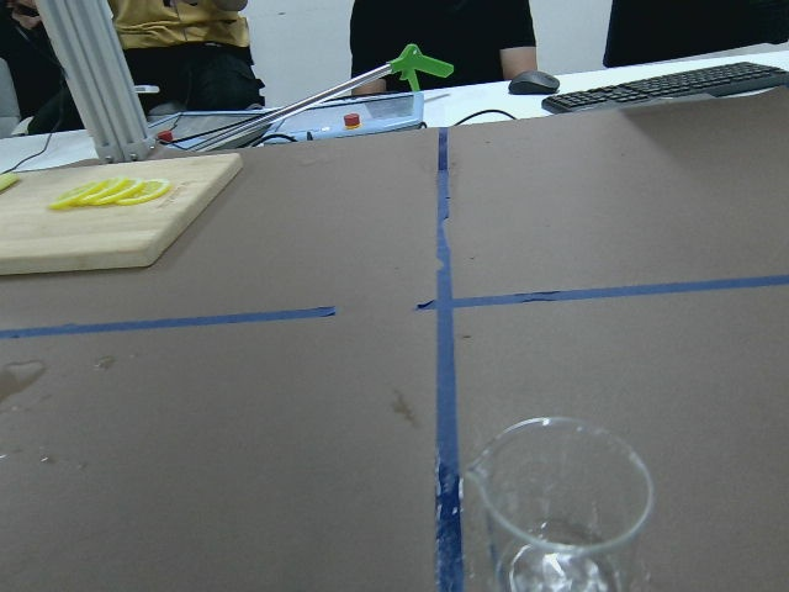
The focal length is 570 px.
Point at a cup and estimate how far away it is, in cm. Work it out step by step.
Pixel: (565, 492)
Endpoints: (481, 505), (652, 505)
Apparent span = 652 - 481 = 171 px
Actual span ≈ 6.6 cm
Depth = focal length * actual span / apparent span = 570 * 6.6 / 171 = 22.0 cm
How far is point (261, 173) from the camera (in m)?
0.64
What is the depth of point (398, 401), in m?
0.29
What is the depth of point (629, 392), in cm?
27.9
